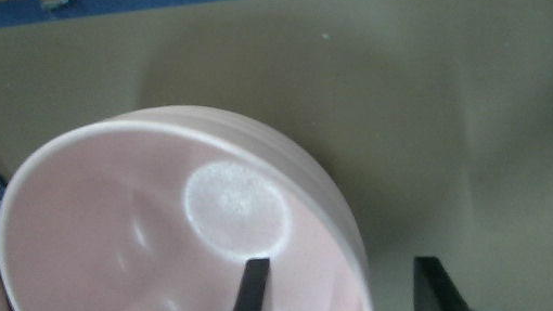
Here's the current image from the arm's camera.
gripper centering move for the bowl located at (132,221):
left by 7.8 cm; up by 1.0 cm
the bowl located at (132,221) z-depth:
19.3 cm
